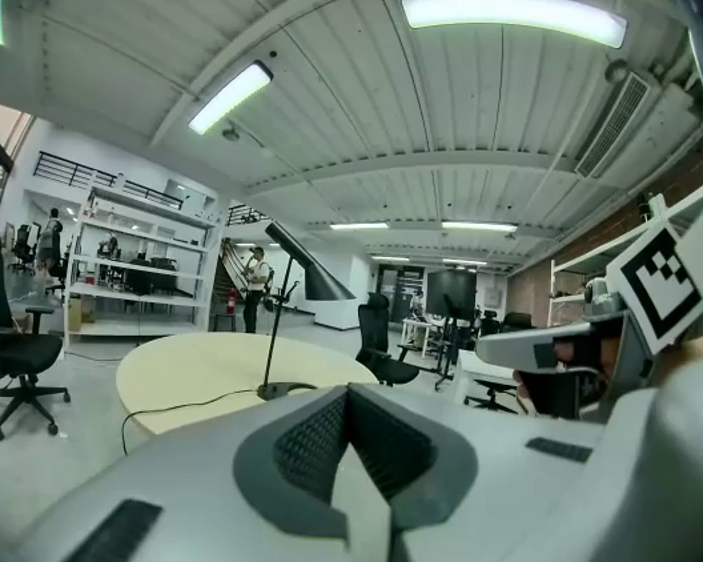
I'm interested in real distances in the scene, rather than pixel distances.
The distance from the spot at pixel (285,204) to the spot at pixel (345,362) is four hundred twenty-six centimetres.
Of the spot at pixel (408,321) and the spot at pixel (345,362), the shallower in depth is the spot at pixel (345,362).
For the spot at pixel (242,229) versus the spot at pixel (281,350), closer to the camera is the spot at pixel (281,350).
